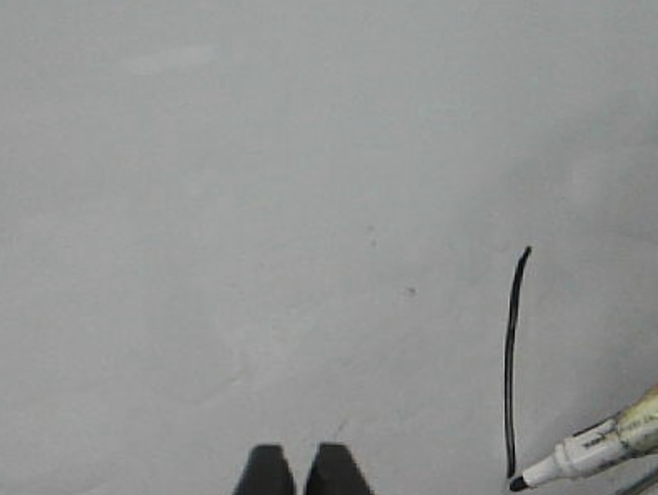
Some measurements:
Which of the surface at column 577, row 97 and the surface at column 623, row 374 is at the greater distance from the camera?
The surface at column 623, row 374.
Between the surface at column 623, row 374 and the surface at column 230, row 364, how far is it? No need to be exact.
~7 inches.
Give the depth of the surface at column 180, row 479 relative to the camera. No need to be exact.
~8 inches.
